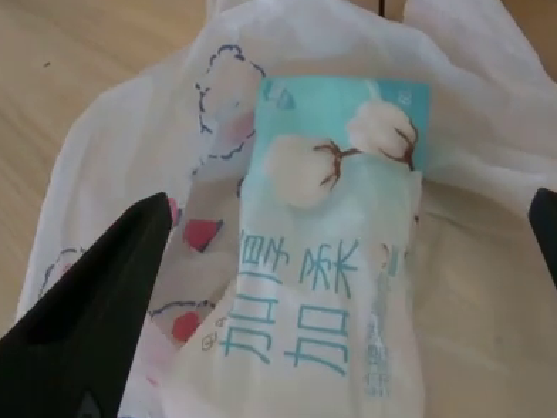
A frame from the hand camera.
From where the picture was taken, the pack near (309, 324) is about 6.7 in away.
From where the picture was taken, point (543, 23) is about 14.7 in away.
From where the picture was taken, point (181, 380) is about 6.5 in away.
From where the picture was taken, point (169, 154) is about 9.2 in away.
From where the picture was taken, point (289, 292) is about 7.0 in away.
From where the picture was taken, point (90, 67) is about 18.0 in away.
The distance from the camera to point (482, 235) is 9.2 in.
